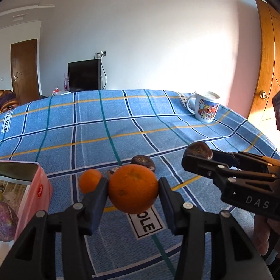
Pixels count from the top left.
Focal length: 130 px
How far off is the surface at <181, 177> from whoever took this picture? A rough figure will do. 20 cm
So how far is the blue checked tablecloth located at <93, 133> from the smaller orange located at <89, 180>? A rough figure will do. 16 cm
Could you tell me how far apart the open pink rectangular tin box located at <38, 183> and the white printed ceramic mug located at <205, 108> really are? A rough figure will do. 46 cm
